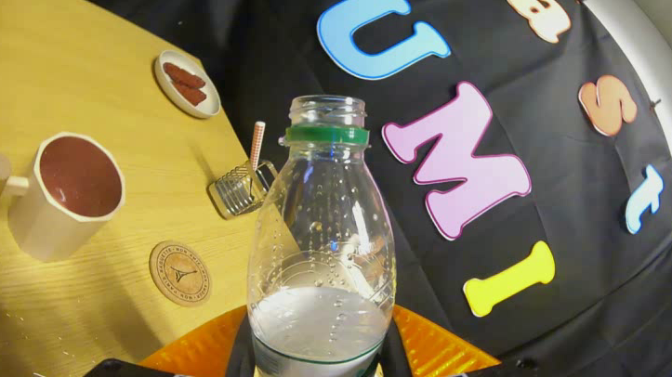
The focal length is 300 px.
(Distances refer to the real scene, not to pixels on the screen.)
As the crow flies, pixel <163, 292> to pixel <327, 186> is 0.31 metres.
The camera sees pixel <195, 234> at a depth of 0.41 metres.
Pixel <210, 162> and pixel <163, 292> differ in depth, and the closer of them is pixel <163, 292>.
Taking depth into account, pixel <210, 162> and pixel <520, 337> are 1.01 metres apart.
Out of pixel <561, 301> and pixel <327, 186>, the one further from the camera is pixel <561, 301>.
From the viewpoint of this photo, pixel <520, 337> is 0.69 metres away.
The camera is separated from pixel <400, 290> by 0.73 metres.
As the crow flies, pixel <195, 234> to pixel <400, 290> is 0.54 metres.
